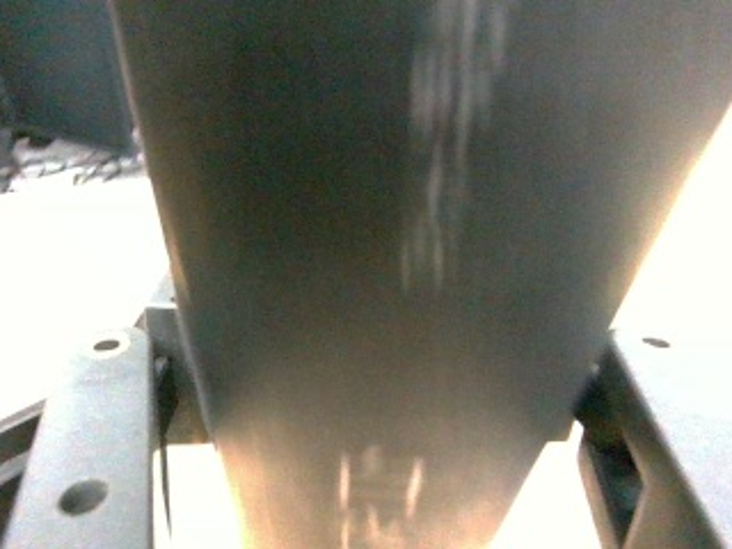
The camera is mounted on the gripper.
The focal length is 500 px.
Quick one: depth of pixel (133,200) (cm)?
33.1 centimetres
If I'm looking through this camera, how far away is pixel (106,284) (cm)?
25.9 centimetres
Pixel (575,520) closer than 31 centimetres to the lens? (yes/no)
yes
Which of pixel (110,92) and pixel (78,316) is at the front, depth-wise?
pixel (78,316)
